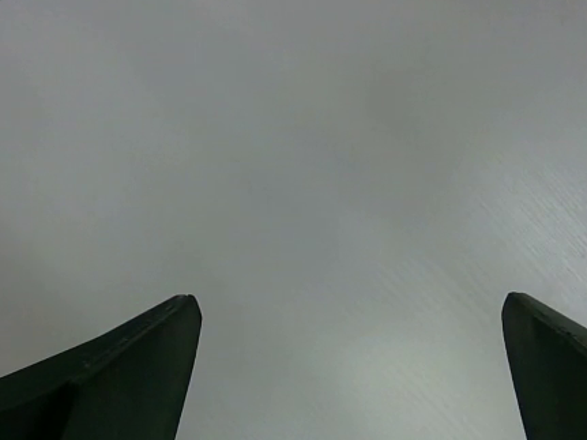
(1) Tell me how far into the scene point (278,252) sits, measured from the camera.
Solution: 357 mm
(2) Tell me how far into the scene point (48,236) sits, measured from the camera.
Solution: 370 mm
(3) Tell me how far into the scene point (511,86) sits, measured from the camera.
Solution: 354 mm
(4) Tell me how far into the scene point (94,288) sits, measured from the camera.
Solution: 364 mm
(5) Tell me how far into the scene point (279,267) sits, measured from the camera.
Solution: 356 mm
(6) Tell me how far into the scene point (140,416) sits, measured from the camera.
Solution: 111 mm
(7) What distance separates point (213,435) from the camera?
Solution: 350 mm
